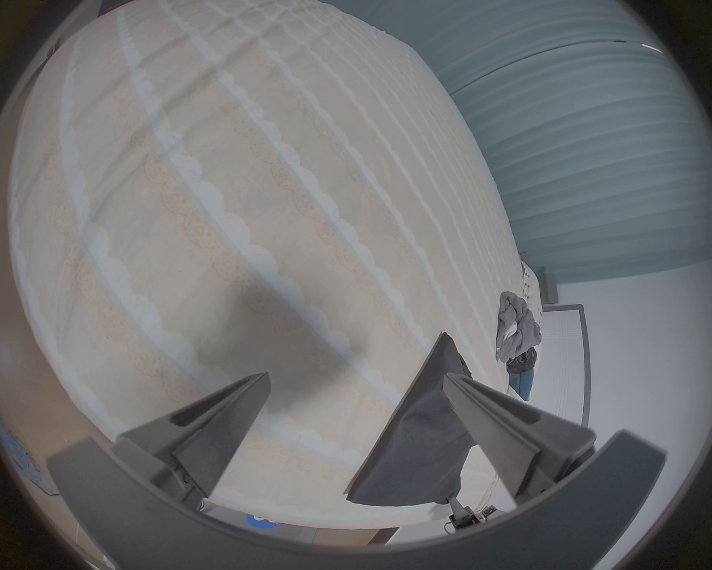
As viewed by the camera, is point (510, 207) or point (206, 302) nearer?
point (206, 302)

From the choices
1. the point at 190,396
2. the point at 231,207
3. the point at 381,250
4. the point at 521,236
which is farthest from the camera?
the point at 521,236

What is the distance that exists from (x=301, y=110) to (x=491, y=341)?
58.6cm

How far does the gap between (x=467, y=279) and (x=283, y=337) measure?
1.131ft

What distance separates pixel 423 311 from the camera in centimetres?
23.4

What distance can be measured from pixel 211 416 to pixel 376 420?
17.0 cm

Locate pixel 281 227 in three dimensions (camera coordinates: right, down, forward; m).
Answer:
(-0.054, -0.043, 0.134)

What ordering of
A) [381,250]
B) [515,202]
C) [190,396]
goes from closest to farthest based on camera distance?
[190,396] → [381,250] → [515,202]

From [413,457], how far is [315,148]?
0.36 metres

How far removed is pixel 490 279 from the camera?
0.45 metres

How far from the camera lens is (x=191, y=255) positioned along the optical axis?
3.71 inches

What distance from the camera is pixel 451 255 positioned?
300mm

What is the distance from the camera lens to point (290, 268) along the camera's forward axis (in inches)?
5.35

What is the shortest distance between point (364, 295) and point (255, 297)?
0.10 meters

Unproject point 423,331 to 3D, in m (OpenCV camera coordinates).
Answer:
(0.086, 0.057, 0.231)

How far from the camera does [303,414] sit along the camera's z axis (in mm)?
127

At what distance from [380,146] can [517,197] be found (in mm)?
1431

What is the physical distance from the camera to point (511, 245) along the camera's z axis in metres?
0.86

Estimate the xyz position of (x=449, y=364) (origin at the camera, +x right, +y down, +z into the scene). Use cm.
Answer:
(12.7, 10.5, 23.2)

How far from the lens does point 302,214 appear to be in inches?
5.72

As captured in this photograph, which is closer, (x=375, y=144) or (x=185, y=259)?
(x=185, y=259)

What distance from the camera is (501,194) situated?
108.0 cm

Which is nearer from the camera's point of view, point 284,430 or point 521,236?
point 284,430
